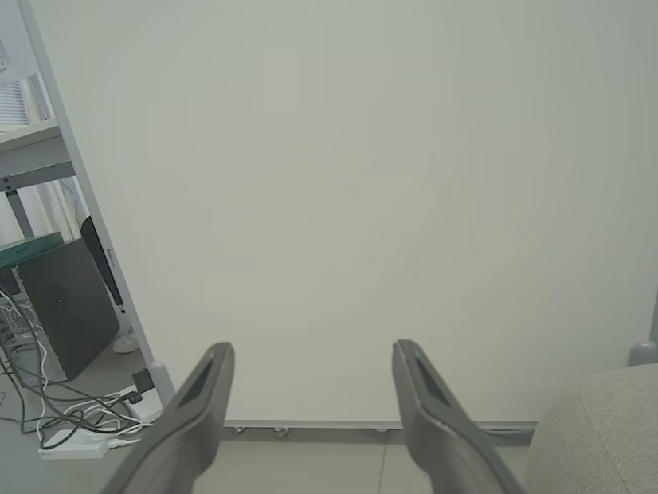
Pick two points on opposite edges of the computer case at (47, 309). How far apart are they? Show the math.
Real size ≈ 45.2 cm
Edge pixels: (25, 260), (77, 373)
Size in pixels = √((77 − 25)² + (373 − 260)²) = 124 px
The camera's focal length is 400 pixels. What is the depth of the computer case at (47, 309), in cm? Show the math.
Distance = focal length × real size ÷ size in pixels = 400 × 45.2 ÷ 124 = 145.8 cm
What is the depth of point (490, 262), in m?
0.643
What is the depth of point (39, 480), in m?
0.936
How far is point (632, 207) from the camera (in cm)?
56.7
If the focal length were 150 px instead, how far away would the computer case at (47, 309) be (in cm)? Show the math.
Distance = focal length × real size ÷ size in pixels = 150 × 45.2 ÷ 124 = 54.7 cm
